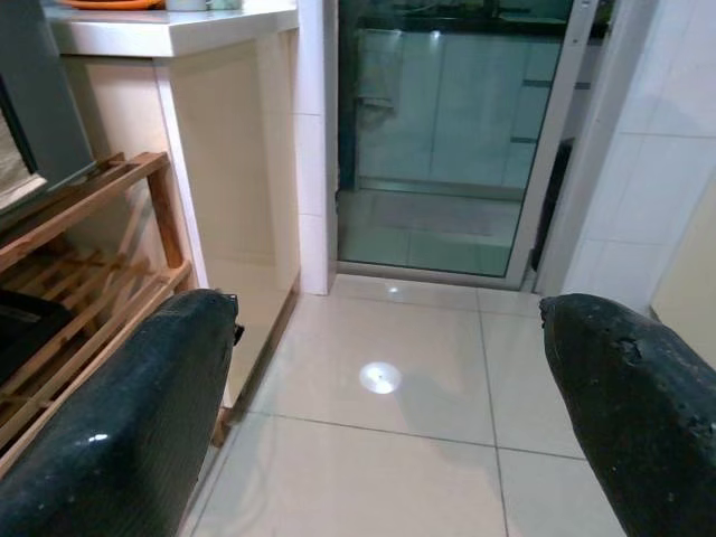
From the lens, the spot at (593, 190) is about 110.7 cm away.
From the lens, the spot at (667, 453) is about 6.3 cm away.
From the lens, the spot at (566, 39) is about 105.3 cm away.
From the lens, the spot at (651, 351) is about 6.9 cm away.
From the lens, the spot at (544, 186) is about 124.4 cm away.
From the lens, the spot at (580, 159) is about 113.8 cm away.
